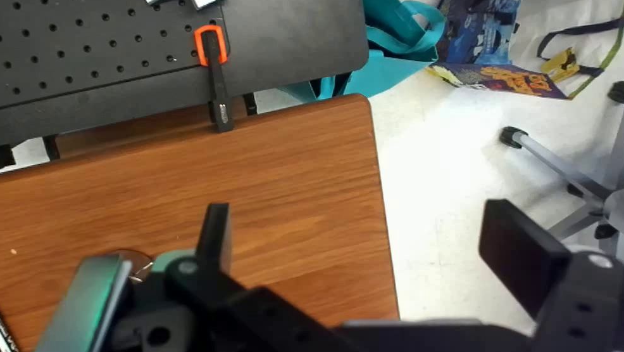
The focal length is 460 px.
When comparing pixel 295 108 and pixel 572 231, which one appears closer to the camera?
pixel 295 108

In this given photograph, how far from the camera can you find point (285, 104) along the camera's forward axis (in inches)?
49.89

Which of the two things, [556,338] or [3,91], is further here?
[3,91]

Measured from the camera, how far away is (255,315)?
0.295ft

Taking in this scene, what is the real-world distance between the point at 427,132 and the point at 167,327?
1347mm

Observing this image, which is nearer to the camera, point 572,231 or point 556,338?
point 556,338

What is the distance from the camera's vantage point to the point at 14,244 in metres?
0.456

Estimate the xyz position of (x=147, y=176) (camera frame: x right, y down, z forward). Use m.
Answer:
(-0.172, 0.001, 0.474)

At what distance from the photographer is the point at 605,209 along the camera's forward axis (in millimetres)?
1103

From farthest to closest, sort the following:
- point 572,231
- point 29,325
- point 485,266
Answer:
point 485,266
point 572,231
point 29,325

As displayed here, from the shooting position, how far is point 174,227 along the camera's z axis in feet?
1.628

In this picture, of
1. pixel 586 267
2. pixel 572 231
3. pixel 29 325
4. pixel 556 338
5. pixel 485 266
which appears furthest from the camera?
pixel 485 266

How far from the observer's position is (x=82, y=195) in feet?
1.513

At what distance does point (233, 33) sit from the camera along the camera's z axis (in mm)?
487

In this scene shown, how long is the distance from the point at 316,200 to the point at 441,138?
3.145 feet

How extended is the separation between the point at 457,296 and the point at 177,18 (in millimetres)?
1377

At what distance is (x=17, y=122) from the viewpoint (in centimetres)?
45.1

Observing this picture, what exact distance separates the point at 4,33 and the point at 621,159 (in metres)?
1.524

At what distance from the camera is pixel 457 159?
1436 millimetres

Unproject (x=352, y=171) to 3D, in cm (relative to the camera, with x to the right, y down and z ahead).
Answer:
(4.5, -0.5, 53.7)

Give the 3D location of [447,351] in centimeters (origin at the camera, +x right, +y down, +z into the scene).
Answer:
(2.5, 3.3, 8.9)

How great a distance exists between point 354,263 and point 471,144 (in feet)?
3.234

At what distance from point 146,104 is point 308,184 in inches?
7.73
